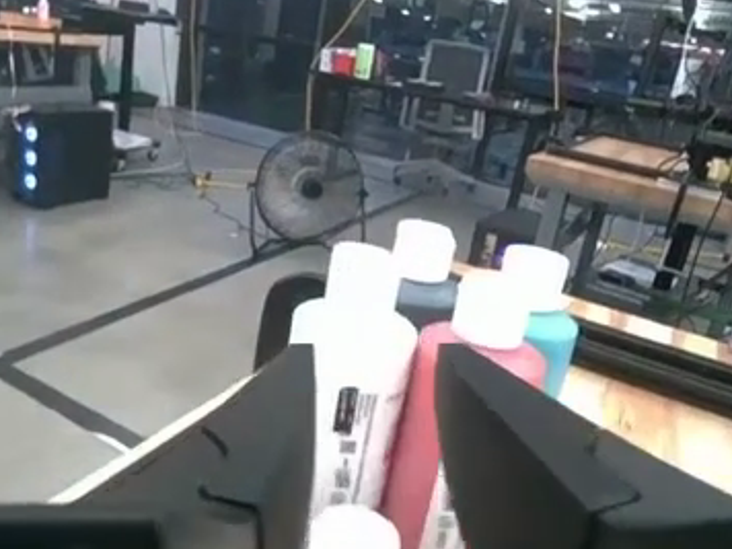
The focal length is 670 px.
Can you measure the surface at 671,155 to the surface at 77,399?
My estimate is 1.90 m.

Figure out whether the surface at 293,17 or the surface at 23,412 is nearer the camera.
It looks like the surface at 23,412 is nearer.

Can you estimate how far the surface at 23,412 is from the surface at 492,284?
It comes to 1.78 m.

